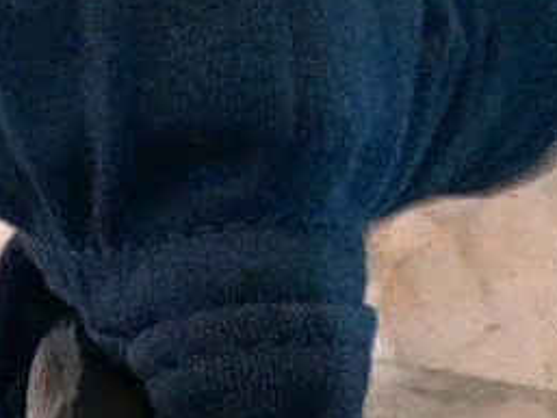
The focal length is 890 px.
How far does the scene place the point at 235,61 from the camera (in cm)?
7.0

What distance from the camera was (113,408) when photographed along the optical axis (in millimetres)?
68

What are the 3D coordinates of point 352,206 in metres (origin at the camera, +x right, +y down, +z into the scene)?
(0.006, 0.000, 0.079)

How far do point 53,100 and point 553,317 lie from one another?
0.80 metres

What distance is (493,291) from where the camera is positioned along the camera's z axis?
84.3cm

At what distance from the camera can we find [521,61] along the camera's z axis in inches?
3.81

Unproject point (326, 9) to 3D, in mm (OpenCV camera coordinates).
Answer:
(3, -16, 74)

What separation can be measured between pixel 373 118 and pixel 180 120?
1.7 centimetres

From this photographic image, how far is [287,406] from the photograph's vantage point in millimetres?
68

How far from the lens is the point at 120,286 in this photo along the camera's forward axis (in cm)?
7.3

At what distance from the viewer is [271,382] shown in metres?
0.07

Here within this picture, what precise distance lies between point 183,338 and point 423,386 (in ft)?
2.46

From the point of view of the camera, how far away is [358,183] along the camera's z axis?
0.08m

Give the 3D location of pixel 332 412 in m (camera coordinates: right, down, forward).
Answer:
(0.004, 0.016, 0.070)

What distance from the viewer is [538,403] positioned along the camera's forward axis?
77.6 cm

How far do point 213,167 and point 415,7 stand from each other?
0.03m

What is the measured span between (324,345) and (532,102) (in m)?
0.04

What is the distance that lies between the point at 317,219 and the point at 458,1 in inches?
1.12
